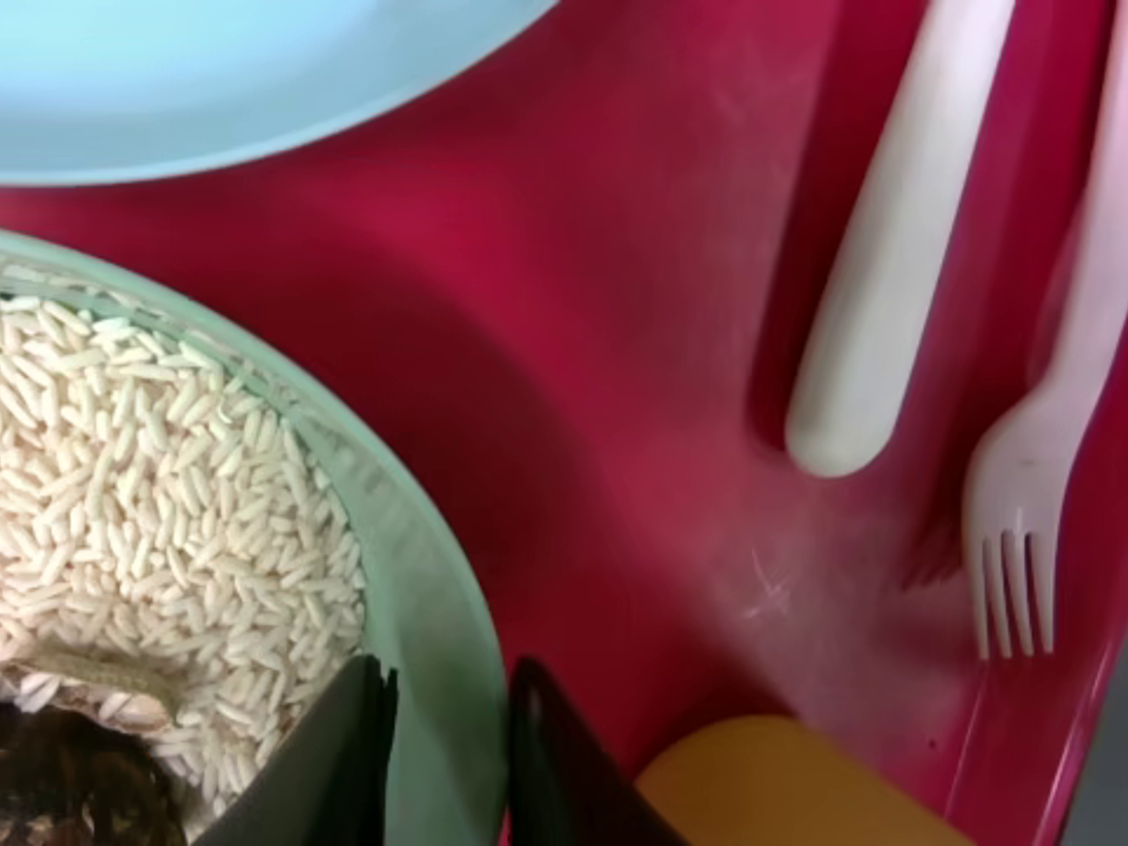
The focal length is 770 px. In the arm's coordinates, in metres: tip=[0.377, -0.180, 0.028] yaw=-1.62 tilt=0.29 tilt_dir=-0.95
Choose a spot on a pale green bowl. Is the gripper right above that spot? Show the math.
Pale green bowl: at (417, 600)
Going straight down, the gripper lands at: (445, 696)
Offset right in the image: about -0.001 m
Offset up in the image: about 0.010 m
Image right, in the arm's axes = (cos(yaw), sin(yaw)) = (cos(-1.62), sin(-1.62)) = (-0.049, -0.999)
Image up, in the arm's axes = (-sin(yaw), cos(yaw)) = (0.999, -0.049)
Move = offset right * image right + offset up * image up = -0.001 * (-0.049, -0.999) + 0.010 * (0.999, -0.049) = (0.010, 0.001) m
Target = tip + move = (0.377, -0.180) + (0.010, 0.001) = (0.387, -0.179) m
Distance to move = sqrt(0.010^2 + 0.001^2) = 0.010 m
Lined up (within 0.02 m)? 0.010 < 0.02, so yes
